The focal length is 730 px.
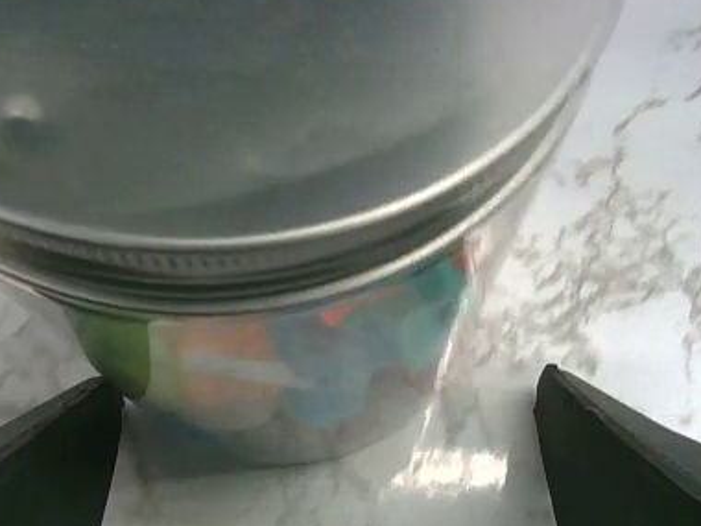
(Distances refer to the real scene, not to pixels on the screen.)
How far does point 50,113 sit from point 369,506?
107mm

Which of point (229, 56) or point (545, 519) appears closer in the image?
point (229, 56)

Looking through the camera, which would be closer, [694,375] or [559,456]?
[559,456]

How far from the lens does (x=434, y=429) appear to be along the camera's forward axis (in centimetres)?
15.1

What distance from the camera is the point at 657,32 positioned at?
195 millimetres

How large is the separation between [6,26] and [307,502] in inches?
4.25

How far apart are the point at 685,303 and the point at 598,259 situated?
0.021 metres

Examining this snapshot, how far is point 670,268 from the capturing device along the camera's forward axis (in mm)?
166

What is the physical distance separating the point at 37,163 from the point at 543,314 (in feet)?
0.407

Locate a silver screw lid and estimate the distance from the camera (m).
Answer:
(196, 41), 0.066 m

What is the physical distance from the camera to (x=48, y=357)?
15.8 cm

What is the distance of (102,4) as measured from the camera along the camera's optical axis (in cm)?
6.7

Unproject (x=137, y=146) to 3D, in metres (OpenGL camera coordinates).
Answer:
(-0.018, 0.010, -0.062)

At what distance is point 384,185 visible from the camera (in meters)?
0.062

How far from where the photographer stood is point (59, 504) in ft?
0.369

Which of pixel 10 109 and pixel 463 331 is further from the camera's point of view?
pixel 463 331

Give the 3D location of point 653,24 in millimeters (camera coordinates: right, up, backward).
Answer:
(80, 63, -196)

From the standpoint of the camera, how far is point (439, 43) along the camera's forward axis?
6.8 cm
